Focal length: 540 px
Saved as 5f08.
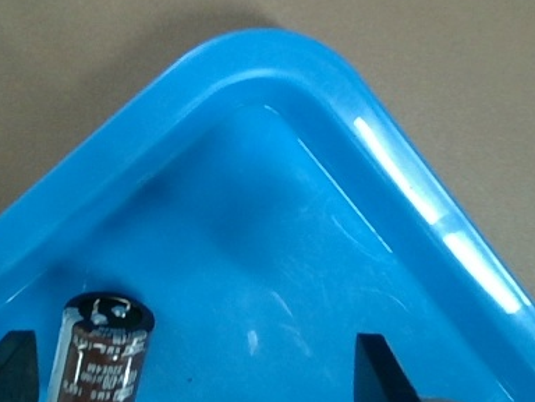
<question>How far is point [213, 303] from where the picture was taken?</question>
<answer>Somewhere near 19.7 centimetres.</answer>
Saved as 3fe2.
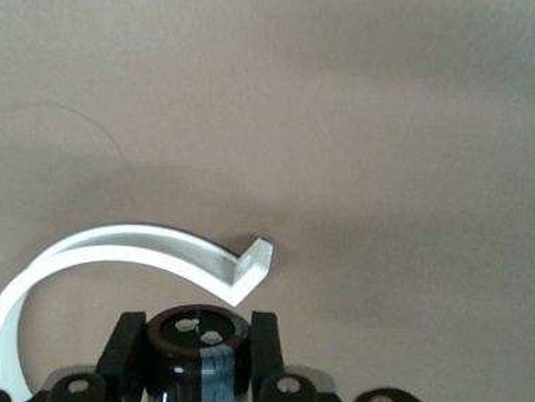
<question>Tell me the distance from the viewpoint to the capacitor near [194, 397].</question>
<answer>Roughly 13.7 centimetres from the viewpoint.</answer>
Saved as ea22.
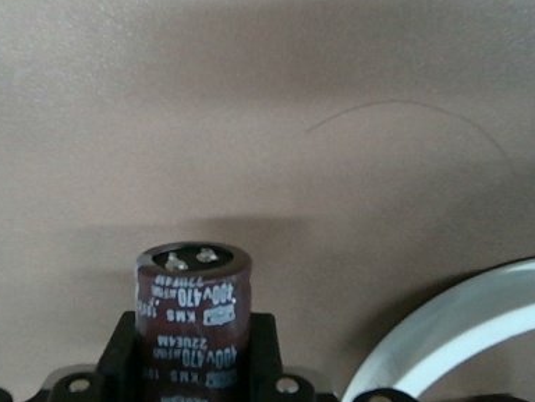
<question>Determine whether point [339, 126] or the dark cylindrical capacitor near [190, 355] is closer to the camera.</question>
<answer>The dark cylindrical capacitor near [190, 355] is closer to the camera.</answer>
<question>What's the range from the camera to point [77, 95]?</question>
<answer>Roughly 16.2 centimetres.</answer>
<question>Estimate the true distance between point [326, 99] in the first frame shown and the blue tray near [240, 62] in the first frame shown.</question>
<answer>They're about 2.6 centimetres apart.</answer>
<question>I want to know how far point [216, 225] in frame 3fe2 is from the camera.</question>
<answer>The camera is 26.2 centimetres from point [216, 225] in frame 3fe2.</answer>
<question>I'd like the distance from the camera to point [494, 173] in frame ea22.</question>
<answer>Roughly 17.2 centimetres.</answer>
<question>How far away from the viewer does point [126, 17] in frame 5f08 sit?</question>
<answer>16.9 centimetres.</answer>
